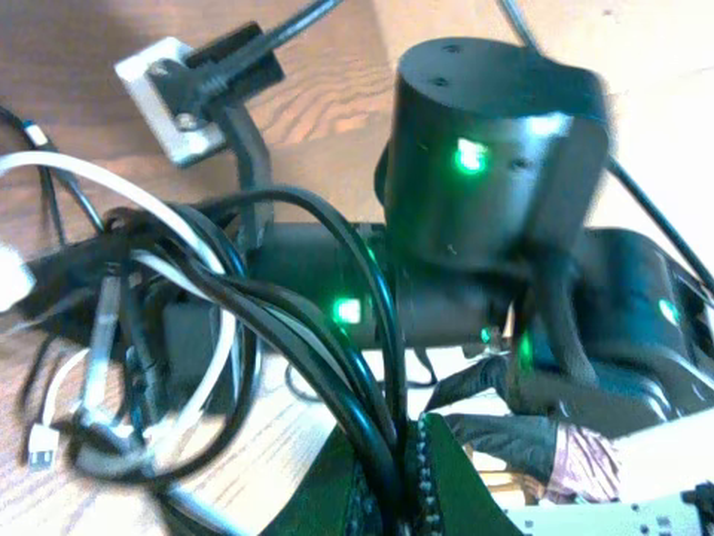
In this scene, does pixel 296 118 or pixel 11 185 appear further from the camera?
pixel 296 118

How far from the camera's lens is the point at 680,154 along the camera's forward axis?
745 mm

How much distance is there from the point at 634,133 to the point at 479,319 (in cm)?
74.1

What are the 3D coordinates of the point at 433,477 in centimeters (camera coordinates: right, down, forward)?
(1.1, 3.0, 6.8)

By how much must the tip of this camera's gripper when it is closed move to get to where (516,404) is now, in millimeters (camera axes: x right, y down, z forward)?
(57, 20, 93)

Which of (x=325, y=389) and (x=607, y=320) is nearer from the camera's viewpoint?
(x=325, y=389)

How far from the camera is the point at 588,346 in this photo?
0.559 feet

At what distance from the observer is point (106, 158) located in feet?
1.226

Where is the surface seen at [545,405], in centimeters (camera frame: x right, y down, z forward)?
(7.1, 5.2, 17.7)

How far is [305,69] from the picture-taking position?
2.070 ft

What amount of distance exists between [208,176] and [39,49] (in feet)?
0.504

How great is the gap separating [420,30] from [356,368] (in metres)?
0.878

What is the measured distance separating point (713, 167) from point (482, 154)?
31.96 inches

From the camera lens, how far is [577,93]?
0.141 m

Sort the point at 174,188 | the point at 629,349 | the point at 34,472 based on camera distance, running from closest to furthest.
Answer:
the point at 629,349 → the point at 34,472 → the point at 174,188

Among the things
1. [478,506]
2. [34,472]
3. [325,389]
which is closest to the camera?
[478,506]

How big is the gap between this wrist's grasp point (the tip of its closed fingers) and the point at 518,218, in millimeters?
91

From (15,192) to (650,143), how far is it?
0.840 metres

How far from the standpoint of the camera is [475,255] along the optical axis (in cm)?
16.6

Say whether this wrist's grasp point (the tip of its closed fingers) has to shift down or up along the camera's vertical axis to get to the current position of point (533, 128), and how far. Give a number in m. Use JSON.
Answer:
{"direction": "up", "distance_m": 0.073}

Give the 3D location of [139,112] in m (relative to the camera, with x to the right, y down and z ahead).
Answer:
(-0.175, -0.126, 0.404)

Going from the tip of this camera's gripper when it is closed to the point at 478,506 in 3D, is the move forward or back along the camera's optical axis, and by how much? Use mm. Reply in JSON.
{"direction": "back", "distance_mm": 36}

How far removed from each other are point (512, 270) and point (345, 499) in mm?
126

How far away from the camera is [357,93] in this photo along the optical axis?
0.748 metres

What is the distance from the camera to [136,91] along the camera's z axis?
0.568 ft

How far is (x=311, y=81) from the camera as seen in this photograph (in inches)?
25.08
